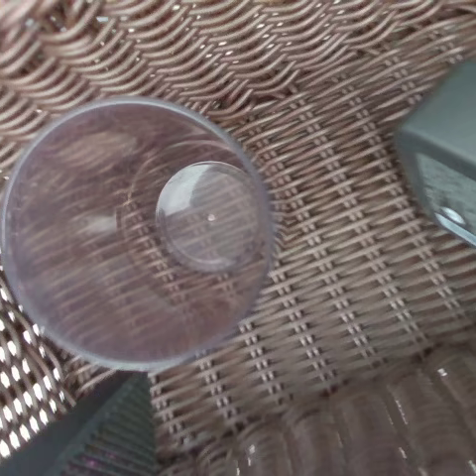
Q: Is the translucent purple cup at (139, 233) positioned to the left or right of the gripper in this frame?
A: Left
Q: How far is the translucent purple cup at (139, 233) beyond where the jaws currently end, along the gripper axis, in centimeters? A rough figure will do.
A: 12 centimeters
